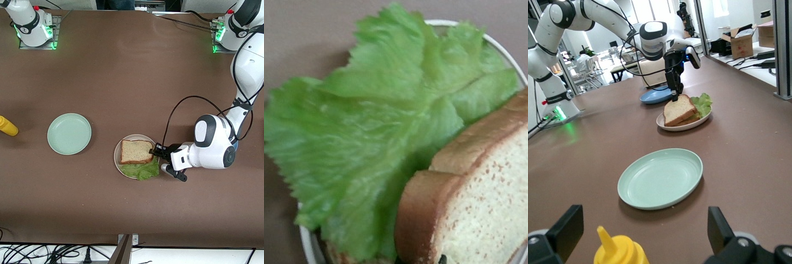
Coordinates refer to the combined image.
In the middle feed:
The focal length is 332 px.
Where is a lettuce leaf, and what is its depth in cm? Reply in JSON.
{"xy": [365, 132], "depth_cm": 14.7}
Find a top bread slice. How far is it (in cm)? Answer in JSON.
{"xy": [484, 187], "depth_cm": 16.7}
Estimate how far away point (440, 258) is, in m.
0.15
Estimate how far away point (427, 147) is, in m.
0.17
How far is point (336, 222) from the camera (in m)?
0.15
